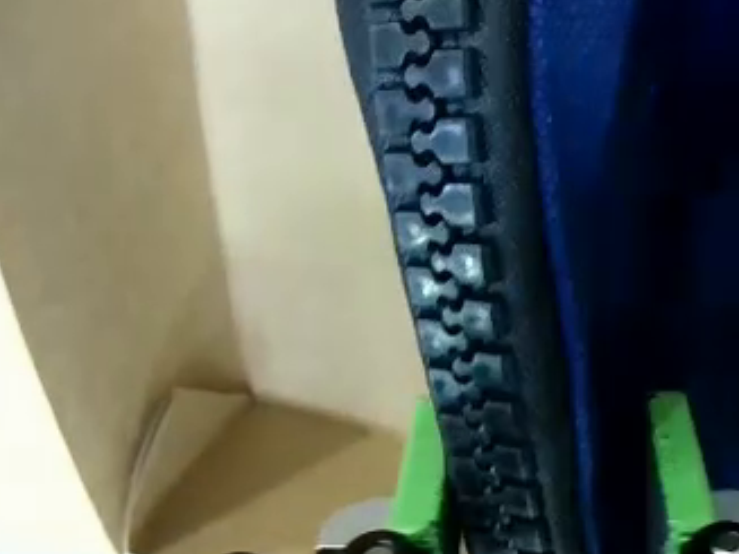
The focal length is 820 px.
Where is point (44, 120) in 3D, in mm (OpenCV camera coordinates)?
(-76, -35, 178)

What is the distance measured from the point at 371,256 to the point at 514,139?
5.59 inches

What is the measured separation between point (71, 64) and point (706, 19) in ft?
0.456

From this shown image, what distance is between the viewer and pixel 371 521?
0.119 m

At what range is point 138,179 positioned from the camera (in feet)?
0.705

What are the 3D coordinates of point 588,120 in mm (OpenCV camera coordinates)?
(27, -20, 100)

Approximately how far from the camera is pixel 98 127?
7.70 inches

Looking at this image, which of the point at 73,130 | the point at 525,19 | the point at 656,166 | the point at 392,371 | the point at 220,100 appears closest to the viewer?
the point at 525,19

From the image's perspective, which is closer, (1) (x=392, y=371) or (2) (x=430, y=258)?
(2) (x=430, y=258)

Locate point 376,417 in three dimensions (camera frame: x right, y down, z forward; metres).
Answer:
(0.002, 0.048, 0.278)

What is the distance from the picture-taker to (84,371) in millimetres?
208

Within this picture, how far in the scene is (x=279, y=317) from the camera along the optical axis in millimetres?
269

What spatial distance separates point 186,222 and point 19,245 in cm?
6.8

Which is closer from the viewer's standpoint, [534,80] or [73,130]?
[534,80]

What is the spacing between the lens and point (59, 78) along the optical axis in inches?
7.05

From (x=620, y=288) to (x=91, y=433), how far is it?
0.153m

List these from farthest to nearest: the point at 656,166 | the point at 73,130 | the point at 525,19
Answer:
1. the point at 73,130
2. the point at 656,166
3. the point at 525,19

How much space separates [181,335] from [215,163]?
53mm

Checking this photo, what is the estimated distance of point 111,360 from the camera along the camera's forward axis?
0.217 metres

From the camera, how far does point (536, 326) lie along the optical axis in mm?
109

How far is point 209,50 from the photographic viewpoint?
22.2 cm

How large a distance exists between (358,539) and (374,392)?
0.162 meters
